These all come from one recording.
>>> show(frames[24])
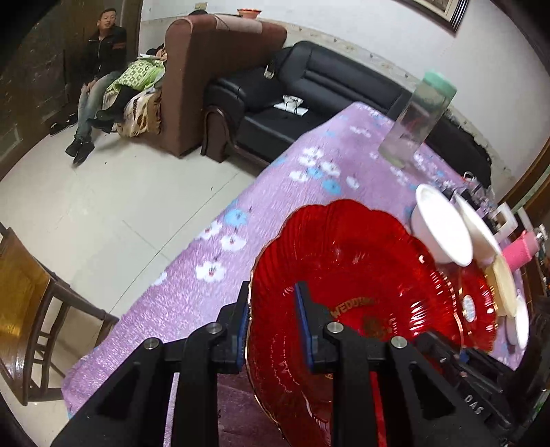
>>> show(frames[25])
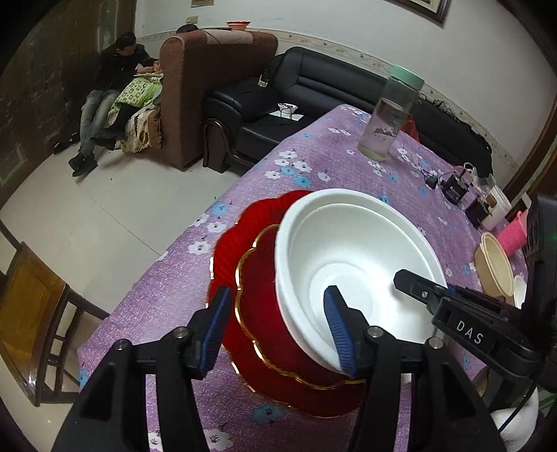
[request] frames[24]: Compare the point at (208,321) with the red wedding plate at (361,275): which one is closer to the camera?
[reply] point at (208,321)
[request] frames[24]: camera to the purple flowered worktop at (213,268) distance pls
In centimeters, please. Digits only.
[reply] 15.0
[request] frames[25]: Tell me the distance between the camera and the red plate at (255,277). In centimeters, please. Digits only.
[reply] 17.1
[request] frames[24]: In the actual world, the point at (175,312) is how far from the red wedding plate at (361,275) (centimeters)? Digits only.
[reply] 15.0
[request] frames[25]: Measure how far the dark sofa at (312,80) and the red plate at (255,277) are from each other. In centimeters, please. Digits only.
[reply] 153.7
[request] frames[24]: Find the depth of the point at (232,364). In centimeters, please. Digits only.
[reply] 6.2
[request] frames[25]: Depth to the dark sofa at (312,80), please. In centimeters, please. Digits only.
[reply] 119.8
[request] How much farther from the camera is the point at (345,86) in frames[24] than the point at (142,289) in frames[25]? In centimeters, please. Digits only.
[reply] 95.6
